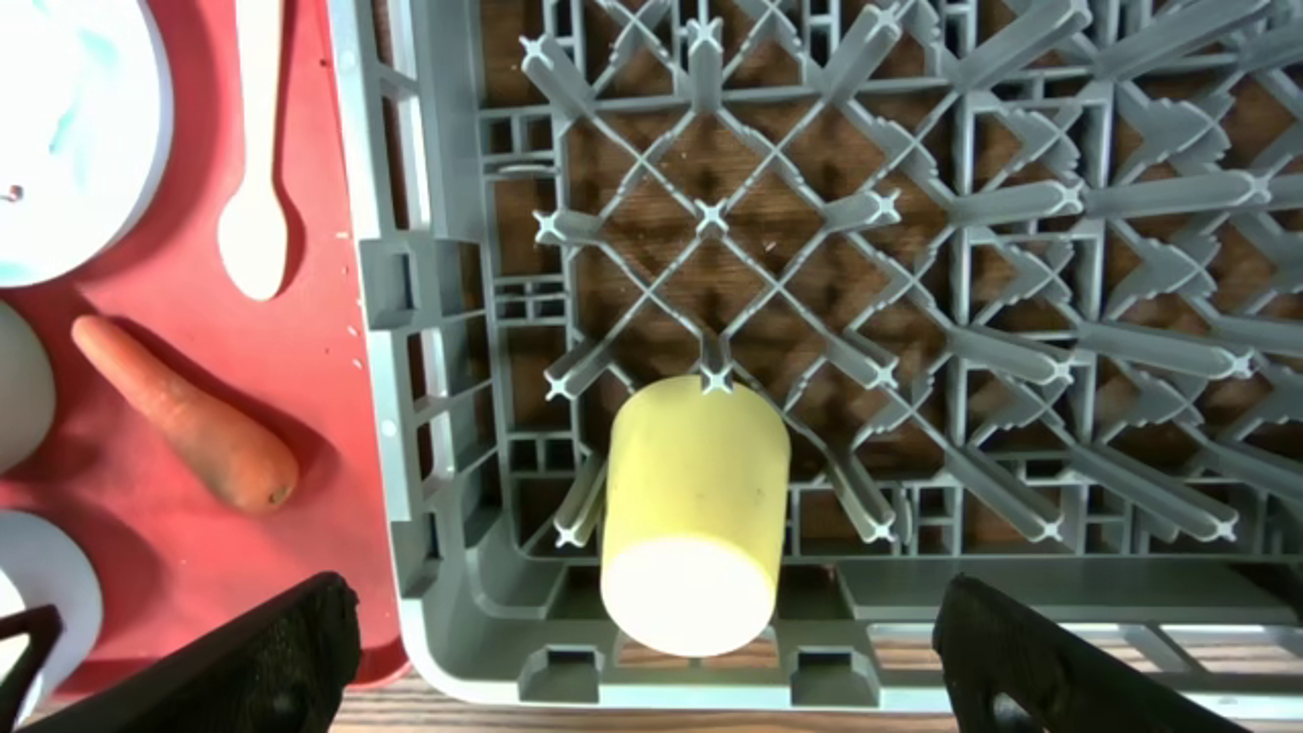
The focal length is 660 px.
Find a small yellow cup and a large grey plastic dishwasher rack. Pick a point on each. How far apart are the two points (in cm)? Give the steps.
Small yellow cup: pixel (693, 508), depth: about 20.9 cm
Large grey plastic dishwasher rack: pixel (383, 367), depth: about 21.5 cm
Offset in the image plane: about 11.0 cm
Depth offset = 21.5 - 20.9 = 0.6 cm
Distance = sqrt(offset in the image plane^2 + depth offset^2) = sqrt(11.0^2 + 0.6^2) = 11.0 cm
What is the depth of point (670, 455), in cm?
22.4
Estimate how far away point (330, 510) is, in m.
0.33
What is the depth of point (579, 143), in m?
0.29
